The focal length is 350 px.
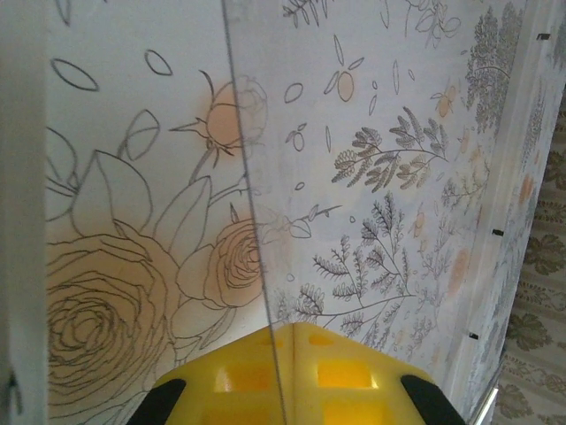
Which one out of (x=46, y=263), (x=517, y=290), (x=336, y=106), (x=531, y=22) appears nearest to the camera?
(x=46, y=263)

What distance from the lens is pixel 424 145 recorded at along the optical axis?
0.557 feet

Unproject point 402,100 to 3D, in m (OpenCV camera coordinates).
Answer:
(0.049, -0.047, 0.144)

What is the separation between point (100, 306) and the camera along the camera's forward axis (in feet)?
0.228

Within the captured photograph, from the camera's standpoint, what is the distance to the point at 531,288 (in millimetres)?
573

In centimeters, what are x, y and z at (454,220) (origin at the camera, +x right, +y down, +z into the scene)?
(11.2, 0.5, 22.9)

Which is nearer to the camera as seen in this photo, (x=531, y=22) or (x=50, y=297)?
(x=50, y=297)

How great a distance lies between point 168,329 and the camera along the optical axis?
3.25 inches

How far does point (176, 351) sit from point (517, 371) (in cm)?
71.7

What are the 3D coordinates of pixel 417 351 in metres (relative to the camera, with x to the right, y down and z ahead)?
(0.089, 0.093, 0.230)

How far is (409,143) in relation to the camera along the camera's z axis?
0.514 ft

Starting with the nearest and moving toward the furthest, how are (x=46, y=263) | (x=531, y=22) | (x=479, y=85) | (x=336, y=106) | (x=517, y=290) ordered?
(x=46, y=263) < (x=336, y=106) < (x=479, y=85) < (x=531, y=22) < (x=517, y=290)

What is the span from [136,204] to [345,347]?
0.176 feet

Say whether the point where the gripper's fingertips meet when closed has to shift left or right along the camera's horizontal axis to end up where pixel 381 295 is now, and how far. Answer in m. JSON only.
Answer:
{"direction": "right", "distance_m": 0.045}

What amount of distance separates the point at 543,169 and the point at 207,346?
555 millimetres

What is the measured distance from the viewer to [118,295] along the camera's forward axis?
0.236ft

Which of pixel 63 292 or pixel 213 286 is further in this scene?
pixel 213 286

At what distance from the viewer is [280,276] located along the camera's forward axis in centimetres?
10.9

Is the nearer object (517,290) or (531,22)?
(531,22)

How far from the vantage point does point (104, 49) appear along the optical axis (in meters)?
0.061

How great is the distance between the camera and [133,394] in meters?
0.079

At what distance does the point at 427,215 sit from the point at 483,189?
0.357ft

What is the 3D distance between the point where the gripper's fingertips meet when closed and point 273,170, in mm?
47

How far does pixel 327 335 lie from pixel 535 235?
0.626 metres

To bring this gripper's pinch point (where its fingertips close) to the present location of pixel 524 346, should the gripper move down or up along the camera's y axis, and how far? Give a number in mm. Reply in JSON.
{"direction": "down", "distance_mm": 196}

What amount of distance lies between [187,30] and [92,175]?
0.116 feet

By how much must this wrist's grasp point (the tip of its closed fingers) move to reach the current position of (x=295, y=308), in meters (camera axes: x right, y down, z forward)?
(0.002, -0.002, 0.024)
